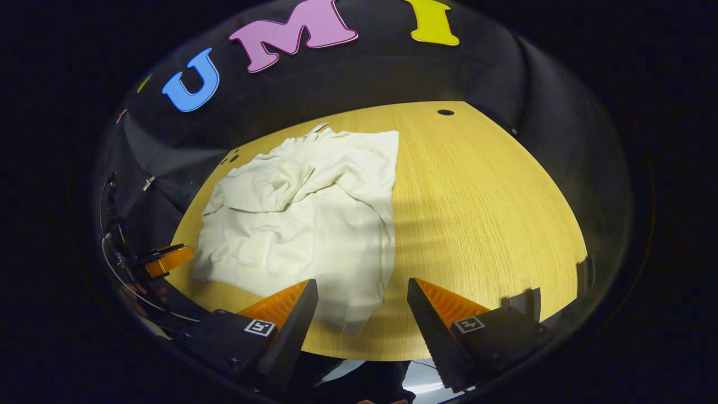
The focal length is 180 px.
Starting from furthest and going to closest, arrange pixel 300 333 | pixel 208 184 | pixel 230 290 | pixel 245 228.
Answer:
pixel 208 184 → pixel 245 228 → pixel 230 290 → pixel 300 333

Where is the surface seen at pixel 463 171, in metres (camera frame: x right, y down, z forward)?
(0.193, -0.074, 0.293)

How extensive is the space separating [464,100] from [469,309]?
2.704ft

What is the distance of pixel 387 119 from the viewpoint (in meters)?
0.50

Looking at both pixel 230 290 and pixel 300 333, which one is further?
pixel 230 290

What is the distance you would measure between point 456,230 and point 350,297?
0.570 feet

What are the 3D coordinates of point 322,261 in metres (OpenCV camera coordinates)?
(-0.050, 0.085, 0.232)

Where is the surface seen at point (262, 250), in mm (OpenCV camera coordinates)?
(-164, 84, 265)

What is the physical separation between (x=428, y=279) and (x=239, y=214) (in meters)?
0.40

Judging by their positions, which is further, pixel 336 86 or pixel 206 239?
pixel 336 86

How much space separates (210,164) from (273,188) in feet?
2.33

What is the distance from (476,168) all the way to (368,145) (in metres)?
0.24

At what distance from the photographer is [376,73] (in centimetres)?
44.7

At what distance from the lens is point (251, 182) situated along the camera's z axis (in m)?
0.36

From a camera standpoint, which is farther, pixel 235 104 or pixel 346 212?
pixel 235 104

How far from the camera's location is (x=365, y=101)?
1.890 ft

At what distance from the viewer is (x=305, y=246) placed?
0.850 ft

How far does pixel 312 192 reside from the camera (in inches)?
13.46

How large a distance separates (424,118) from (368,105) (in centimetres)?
24.6

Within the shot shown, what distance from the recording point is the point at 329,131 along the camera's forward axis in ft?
1.66

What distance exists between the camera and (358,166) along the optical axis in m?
0.31

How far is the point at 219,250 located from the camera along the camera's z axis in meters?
0.28

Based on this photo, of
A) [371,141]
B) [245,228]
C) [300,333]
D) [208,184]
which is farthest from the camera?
[208,184]
